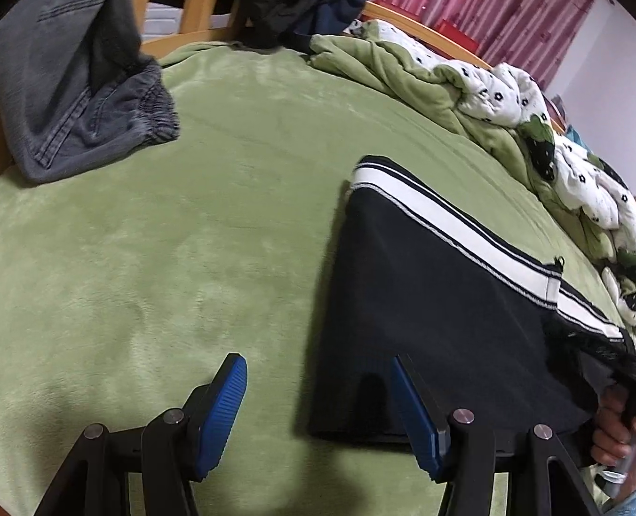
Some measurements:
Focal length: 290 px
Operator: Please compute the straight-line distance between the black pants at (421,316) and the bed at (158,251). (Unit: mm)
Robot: 178 millimetres.
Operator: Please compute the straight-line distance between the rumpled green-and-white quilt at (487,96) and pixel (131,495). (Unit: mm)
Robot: 920 millimetres.
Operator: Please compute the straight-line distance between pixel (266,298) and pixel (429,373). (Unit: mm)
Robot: 111 millimetres.
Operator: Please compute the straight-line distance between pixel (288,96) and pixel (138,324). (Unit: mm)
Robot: 419 millimetres.
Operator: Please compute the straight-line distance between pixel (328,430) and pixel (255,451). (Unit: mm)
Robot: 37 millimetres.
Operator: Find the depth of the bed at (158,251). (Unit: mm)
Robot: 167 millimetres.
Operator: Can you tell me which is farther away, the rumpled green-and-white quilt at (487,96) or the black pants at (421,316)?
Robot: The rumpled green-and-white quilt.
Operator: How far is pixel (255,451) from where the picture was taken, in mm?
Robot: 114 millimetres.
